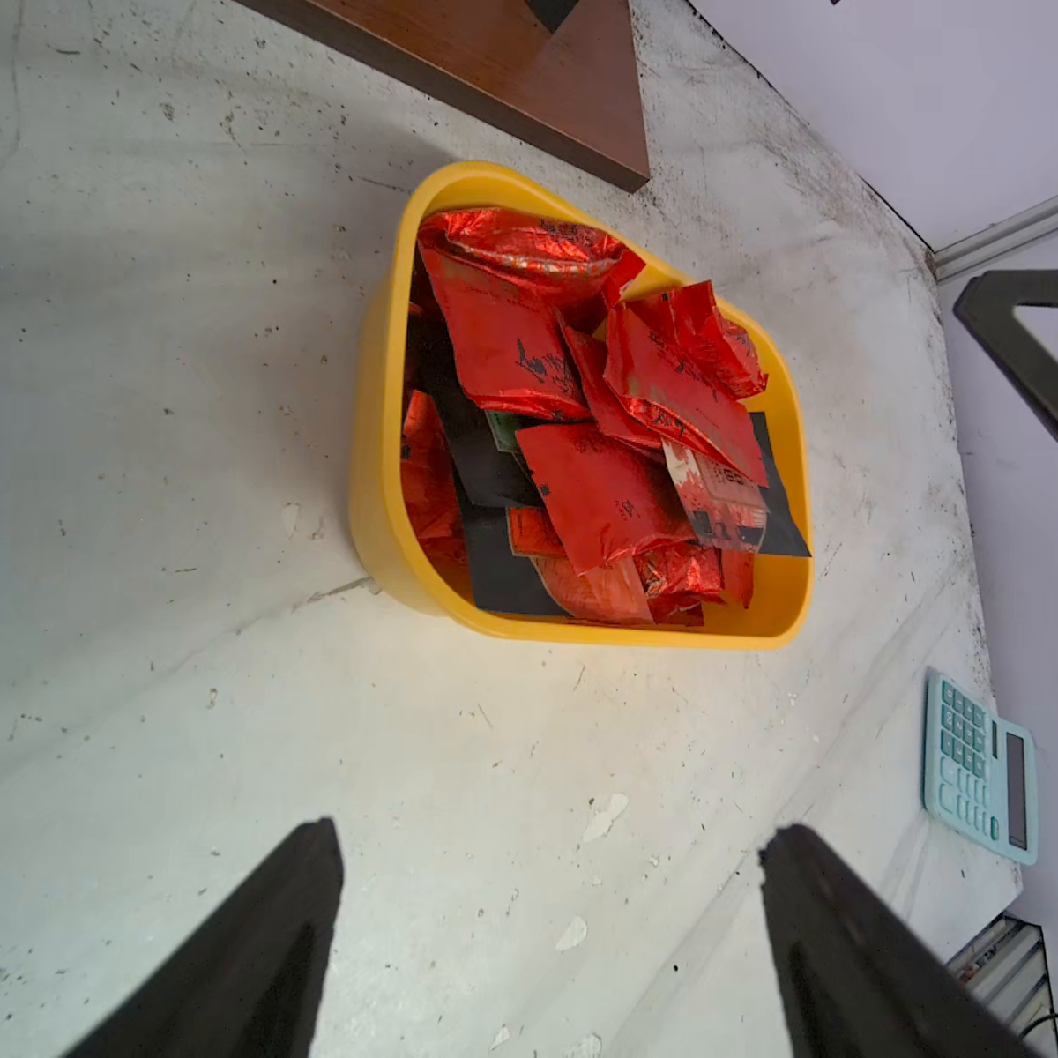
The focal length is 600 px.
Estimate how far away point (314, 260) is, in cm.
23.9
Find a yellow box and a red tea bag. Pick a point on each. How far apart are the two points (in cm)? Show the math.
Yellow box: pixel (465, 185), depth ≈ 21.2 cm
Red tea bag: pixel (607, 494), depth ≈ 22.6 cm
Difference in the image plane ≈ 11.4 cm
Depth difference = 22.6 - 21.2 = 1.4 cm
Straight-line distance = sqrt(difference in the image plane^2 + depth difference^2) = sqrt(11.4^2 + 1.4^2) = 11.5 cm
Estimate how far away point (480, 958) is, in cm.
23.8
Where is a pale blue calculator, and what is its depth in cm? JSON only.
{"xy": [977, 751], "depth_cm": 55.2}
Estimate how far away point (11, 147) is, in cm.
18.3
